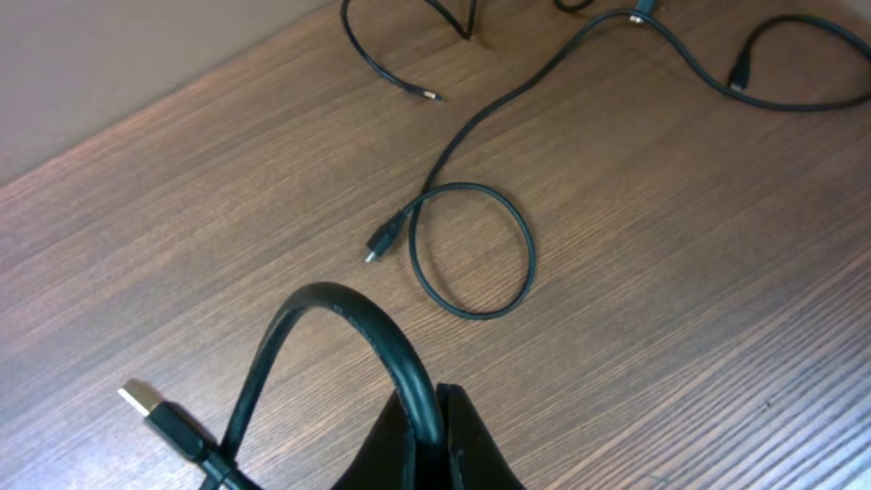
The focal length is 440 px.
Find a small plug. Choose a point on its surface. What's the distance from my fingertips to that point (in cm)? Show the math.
Where the fingertips would meet: pixel (430, 406), depth ~ 9.5 cm
Small plug: pixel (383, 238), depth ~ 38.4 cm
Ahead = object depth - fingertip depth = 38.4 - 9.5 = 28.9 cm
Right of the fingertips ~ -4.1 cm
Down from the fingertips ~ -3.9 cm
Distance = sqrt(ahead**2 + right**2 + down**2) = sqrt(28.9**2 + (-4.1)**2 + (-3.9)**2) = 29.4 cm
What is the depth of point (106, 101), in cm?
44.1
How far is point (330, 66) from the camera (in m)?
0.468
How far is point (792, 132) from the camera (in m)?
0.397
